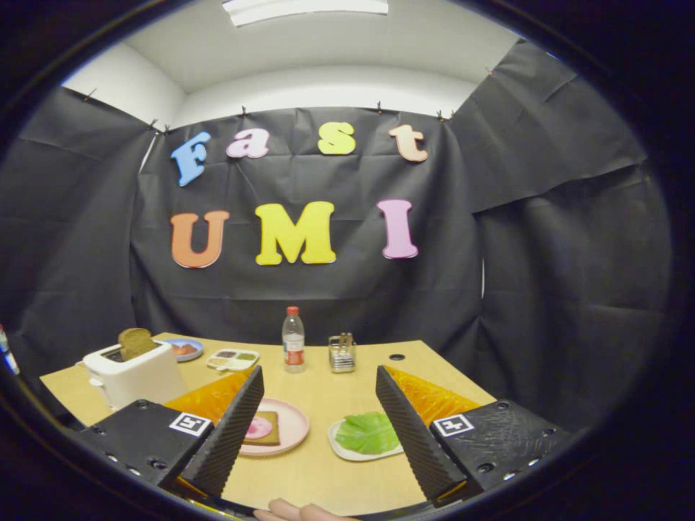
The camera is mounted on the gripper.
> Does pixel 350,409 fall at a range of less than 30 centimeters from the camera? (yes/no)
no
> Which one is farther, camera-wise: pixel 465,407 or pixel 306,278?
Looks like pixel 306,278.
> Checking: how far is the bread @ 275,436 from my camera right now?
27.1 centimeters, roughly.
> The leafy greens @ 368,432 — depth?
It's roughly 31.6 centimeters from the lens.
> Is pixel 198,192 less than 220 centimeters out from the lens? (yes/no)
yes
